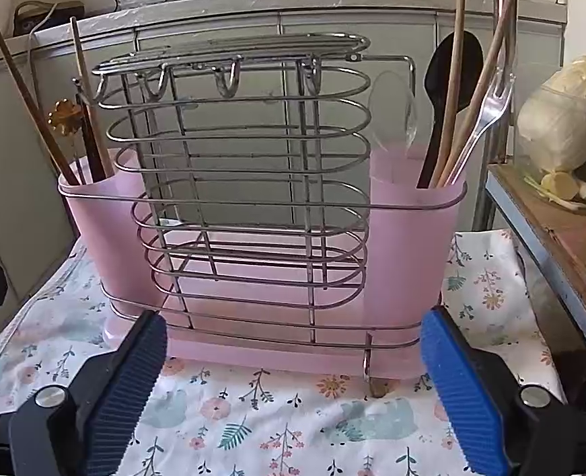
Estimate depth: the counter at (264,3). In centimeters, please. approximately 88.7cm
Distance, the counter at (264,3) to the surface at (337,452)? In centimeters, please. approximately 95.9cm
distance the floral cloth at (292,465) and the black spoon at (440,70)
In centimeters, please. approximately 26.7cm
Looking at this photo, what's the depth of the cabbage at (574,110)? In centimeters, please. approximately 39.3cm
